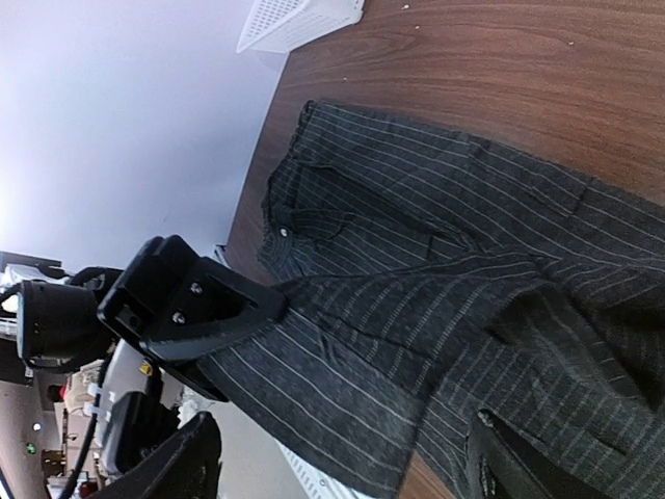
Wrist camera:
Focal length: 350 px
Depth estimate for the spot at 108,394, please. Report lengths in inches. 6.1 in
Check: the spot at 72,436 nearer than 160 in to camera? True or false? true
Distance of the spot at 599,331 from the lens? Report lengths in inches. 6.1 in
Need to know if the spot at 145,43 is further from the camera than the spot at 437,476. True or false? true
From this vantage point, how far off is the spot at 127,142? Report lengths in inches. 24.9 in
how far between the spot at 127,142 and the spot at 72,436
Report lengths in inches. 118.5 in
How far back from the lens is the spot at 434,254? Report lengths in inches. 11.8 in
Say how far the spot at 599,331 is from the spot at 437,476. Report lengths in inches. 8.0 in
